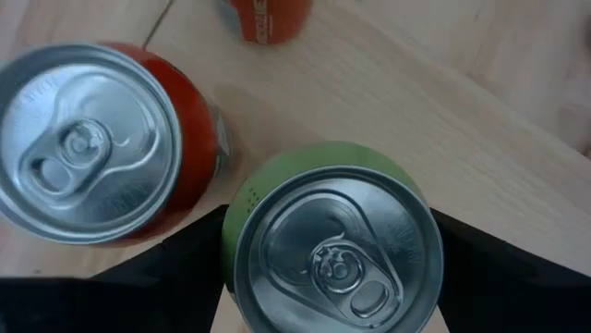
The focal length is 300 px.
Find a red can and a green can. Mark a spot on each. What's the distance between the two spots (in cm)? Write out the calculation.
Red can: pixel (115, 142), depth ~ 7.9 cm
Green can: pixel (333, 251), depth ~ 8.2 cm
Offset across the image ~ 6.5 cm
Depth offset = 8.2 - 7.9 = 0.3 cm
Total distance = sqrt(offset across the image**2 + depth offset**2) = sqrt(6.5**2 + 0.3**2) = 6.5 cm
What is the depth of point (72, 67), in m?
0.078
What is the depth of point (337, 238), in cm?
8.2
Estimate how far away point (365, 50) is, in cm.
20.8
